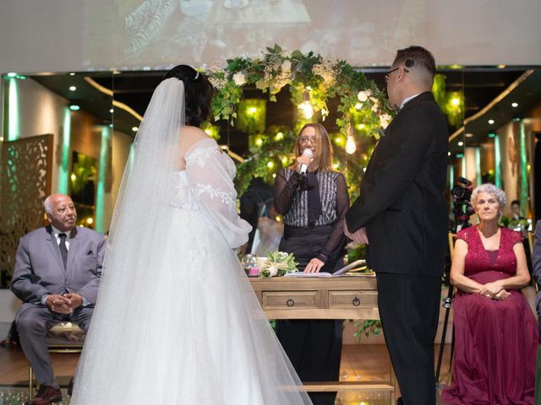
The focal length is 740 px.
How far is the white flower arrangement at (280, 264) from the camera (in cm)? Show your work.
Endpoints: (259, 273), (297, 269)
True size: about 22.9 cm
Size in the image = sqrt((297 - 259)^2 + (273 - 269)^2) = 38 px
Depth = focal length * true size / size in the image = 740 * 22.9 / 38 = 445.9 cm
